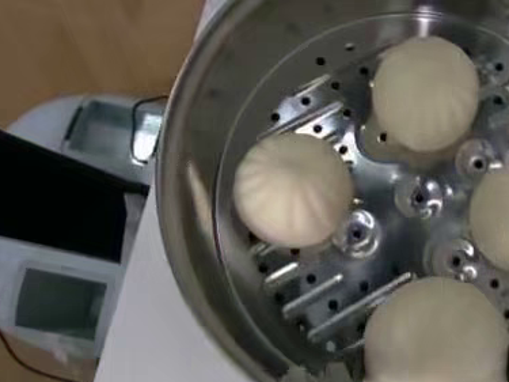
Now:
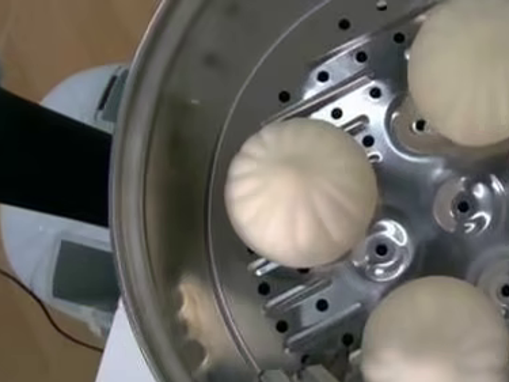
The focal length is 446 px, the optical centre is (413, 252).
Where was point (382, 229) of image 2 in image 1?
[356, 217]
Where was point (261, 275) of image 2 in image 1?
[262, 256]
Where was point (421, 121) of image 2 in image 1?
[384, 134]
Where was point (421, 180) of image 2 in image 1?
[385, 179]
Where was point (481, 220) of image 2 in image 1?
[434, 206]
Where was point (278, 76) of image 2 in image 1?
[270, 102]
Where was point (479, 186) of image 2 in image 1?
[431, 182]
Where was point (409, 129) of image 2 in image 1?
[374, 140]
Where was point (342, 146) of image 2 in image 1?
[326, 152]
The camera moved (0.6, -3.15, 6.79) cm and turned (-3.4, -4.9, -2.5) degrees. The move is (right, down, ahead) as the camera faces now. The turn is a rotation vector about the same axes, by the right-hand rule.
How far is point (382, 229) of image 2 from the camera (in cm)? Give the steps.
In image 1: (356, 217)
Lens distortion: small
Corrected for the turn = (356, 217) rotated by (3.4, 4.9, 2.5) degrees = (396, 189)
Parallax in y = 189 - 229 = -40 px
Pixels from centre = 189 - 252 = -63 px
Depth = (focal length * move down - pixels from centre * move ahead) / parallax = (446 * (-3.15) - (-63) * 6.79) / (-40) = (-1404.9 - (-427.77)) / (-40) = -977.13 / (-40) = 24.4 cm
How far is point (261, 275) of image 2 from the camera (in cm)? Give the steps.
In image 1: (262, 256)
Lens distortion: small
Corrected for the turn = (262, 256) rotated by (3.4, 4.9, 2.5) degrees = (304, 224)
Parallax in y = 224 - 275 = -51 px
Pixels from centre = 224 - 252 = -28 px
Depth = (focal length * move down - pixels from centre * move ahead) / parallax = (446 * (-3.15) - (-28) * 6.79) / (-51) = (-1404.9 - (-190.12)) / (-51) = -1214.78 / (-51) = 23.8 cm
